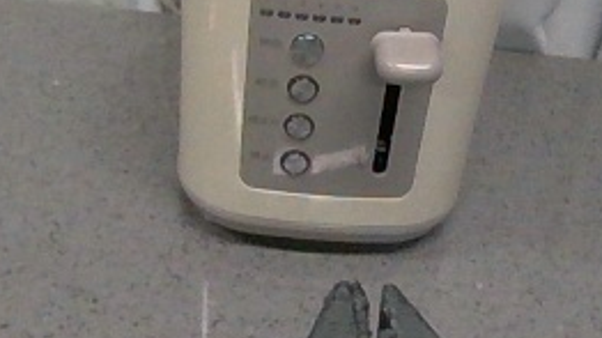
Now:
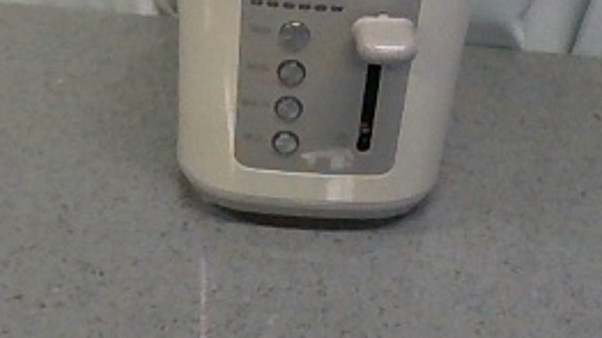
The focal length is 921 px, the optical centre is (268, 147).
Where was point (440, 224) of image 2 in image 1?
[458, 247]
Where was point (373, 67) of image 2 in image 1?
[392, 86]
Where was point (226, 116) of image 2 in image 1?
[231, 132]
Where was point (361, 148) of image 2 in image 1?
[377, 169]
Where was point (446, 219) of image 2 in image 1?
[465, 242]
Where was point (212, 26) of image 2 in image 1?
[217, 37]
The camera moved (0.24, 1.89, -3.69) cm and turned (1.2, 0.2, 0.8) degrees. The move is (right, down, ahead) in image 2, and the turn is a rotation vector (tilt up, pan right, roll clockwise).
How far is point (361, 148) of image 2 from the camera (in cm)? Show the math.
Match in image 1: (377, 169)
Lens distortion: small
Corrected for the turn = (377, 169) rotated by (-1.2, -0.2, -0.8) degrees = (374, 187)
Parallax in y = 187 - 148 = 39 px
Pixels from centre = 187 - 147 = 40 px
Depth = (focal length × move down - pixels from centre × move ahead) / parallax = (921 × 1.89 - 40 × (-3.69)) / 39 = (1740.69 - (-147.6)) / 39 = 1888.29 / 39 = 48.4 cm
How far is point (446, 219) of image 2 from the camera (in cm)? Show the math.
Match in image 1: (465, 242)
Lens distortion: small
Corrected for the turn = (465, 242) rotated by (-1.2, -0.2, -0.8) degrees = (464, 259)
Parallax in y = 259 - 219 = 40 px
Pixels from centre = 259 - 147 = 112 px
Depth = (focal length × move down - pixels from centre × move ahead) / parallax = (921 × 1.89 - 112 × (-3.69)) / 40 = (1740.69 - (-413.28)) / 40 = 2153.97 / 40 = 53.8 cm
